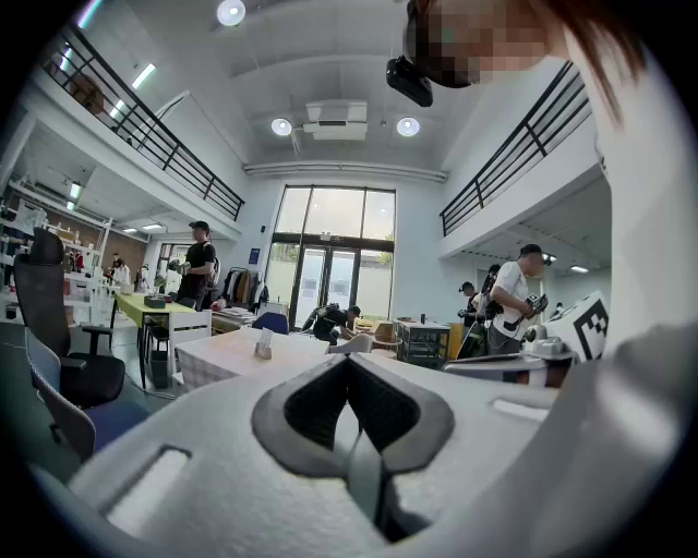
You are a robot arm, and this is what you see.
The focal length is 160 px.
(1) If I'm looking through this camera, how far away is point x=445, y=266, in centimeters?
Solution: 402.0 cm
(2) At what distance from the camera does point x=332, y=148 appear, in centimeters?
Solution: 431.6 cm
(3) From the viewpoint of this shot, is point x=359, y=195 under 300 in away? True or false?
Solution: true
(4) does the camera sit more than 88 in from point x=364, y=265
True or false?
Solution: true
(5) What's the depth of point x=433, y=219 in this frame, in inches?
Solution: 166.3 in
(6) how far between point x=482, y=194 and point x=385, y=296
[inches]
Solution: 129.0 in
